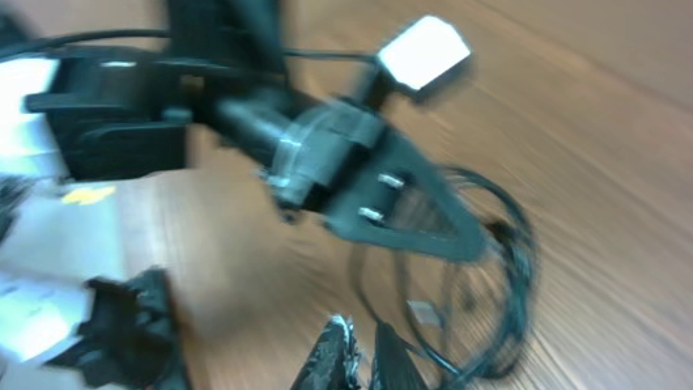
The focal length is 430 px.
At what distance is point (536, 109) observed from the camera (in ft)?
2.073

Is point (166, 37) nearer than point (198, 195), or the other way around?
point (166, 37)

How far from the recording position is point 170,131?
0.815 ft

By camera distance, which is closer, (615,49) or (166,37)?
(166,37)

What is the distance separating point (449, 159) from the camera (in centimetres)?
62.2

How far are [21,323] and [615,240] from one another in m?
0.600

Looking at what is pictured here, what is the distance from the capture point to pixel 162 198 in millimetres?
752

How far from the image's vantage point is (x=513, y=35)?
2.475 feet

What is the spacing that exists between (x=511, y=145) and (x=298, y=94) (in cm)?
43.5

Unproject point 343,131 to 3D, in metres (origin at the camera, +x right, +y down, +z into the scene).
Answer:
(-0.001, -0.032, 0.217)

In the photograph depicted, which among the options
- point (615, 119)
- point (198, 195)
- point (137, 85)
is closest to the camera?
point (137, 85)

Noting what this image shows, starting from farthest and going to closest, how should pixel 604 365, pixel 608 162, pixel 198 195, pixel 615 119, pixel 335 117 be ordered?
pixel 198 195 > pixel 615 119 > pixel 608 162 > pixel 604 365 > pixel 335 117

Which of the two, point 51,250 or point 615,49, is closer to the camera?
point 615,49

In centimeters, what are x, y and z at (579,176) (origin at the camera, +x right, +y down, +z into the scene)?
(30.9, -2.5, 54.1)

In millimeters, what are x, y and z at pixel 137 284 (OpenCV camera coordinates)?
(-293, 126, 615)

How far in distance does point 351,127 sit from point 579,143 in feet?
1.585

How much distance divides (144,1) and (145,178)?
32.2cm

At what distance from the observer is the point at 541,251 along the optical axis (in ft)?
1.626

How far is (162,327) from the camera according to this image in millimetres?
551

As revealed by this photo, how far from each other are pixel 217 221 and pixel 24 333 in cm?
32.1

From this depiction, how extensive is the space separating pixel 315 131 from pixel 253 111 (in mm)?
58

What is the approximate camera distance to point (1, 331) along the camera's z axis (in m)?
0.370

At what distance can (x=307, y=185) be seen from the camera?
216mm
